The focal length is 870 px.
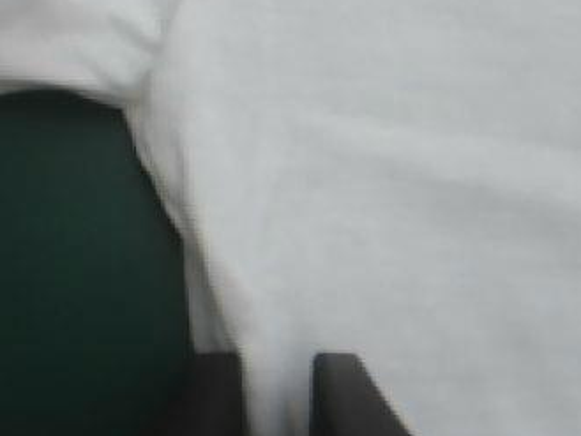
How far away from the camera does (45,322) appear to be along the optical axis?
0.122 meters

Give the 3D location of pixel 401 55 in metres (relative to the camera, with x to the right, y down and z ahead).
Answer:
(0.017, -0.026, 0.137)

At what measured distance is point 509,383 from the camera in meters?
0.132

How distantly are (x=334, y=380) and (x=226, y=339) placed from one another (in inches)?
0.96

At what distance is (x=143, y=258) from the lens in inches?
4.96

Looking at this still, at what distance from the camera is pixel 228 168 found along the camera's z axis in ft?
0.420

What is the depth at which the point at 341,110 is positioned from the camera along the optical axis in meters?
0.134

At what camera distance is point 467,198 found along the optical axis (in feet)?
0.442

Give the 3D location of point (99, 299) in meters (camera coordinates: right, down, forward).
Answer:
(-0.027, 0.012, 0.124)

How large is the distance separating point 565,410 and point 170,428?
66mm

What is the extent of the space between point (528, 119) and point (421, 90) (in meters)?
0.018

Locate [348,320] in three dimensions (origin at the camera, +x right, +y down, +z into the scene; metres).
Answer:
(0.009, 0.015, 0.130)

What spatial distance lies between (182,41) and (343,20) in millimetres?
26

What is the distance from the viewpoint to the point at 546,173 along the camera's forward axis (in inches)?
5.39

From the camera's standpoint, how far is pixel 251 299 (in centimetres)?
12.6

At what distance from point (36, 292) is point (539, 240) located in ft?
0.248

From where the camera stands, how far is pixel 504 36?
5.48 inches
